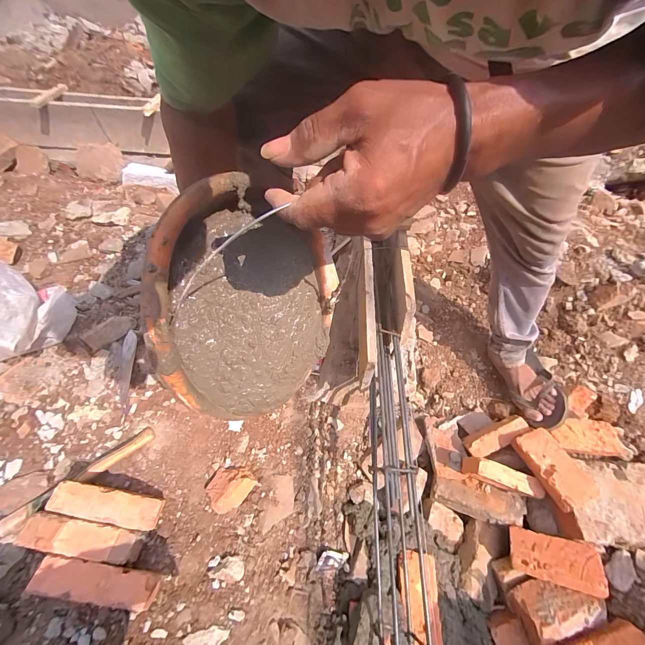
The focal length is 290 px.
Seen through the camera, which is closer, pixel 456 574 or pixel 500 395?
pixel 456 574

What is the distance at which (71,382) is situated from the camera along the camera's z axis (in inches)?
24.52

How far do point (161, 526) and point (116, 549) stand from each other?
0.081 m

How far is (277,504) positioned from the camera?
0.568 metres

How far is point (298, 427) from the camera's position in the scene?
737mm

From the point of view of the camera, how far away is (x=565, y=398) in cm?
73.6

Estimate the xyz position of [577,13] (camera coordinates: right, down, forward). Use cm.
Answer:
(15.4, -18.6, 17.4)

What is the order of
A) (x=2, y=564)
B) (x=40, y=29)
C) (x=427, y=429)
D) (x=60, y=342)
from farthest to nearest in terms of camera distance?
(x=40, y=29), (x=427, y=429), (x=60, y=342), (x=2, y=564)

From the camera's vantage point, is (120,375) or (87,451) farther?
(120,375)

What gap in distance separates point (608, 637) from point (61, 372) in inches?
47.07

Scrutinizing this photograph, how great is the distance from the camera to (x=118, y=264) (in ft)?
2.385

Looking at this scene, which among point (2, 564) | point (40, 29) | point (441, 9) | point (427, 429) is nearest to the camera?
point (441, 9)

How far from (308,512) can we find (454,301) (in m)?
0.701

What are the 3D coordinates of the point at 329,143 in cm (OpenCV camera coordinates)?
(0.4, -10.4, 16.9)

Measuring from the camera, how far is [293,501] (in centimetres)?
62.9

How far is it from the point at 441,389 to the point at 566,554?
16.05 inches

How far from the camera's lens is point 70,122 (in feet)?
3.411

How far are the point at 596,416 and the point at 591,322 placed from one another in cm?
25.2

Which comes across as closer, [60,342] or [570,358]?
[60,342]

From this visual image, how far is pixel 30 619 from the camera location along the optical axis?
416 millimetres

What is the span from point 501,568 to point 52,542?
0.837 metres

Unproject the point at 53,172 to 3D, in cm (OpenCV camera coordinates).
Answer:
(-99.0, -55.4, 106.7)

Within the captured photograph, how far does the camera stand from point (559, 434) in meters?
0.716
